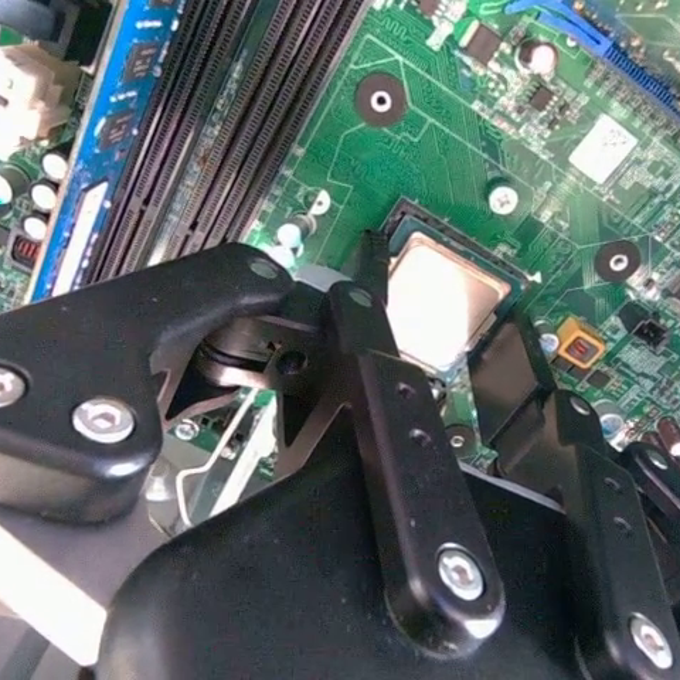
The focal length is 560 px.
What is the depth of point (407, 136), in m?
0.135
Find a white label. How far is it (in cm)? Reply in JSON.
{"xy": [607, 145], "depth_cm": 13.5}
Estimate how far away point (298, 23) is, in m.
0.118
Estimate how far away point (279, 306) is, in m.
0.108
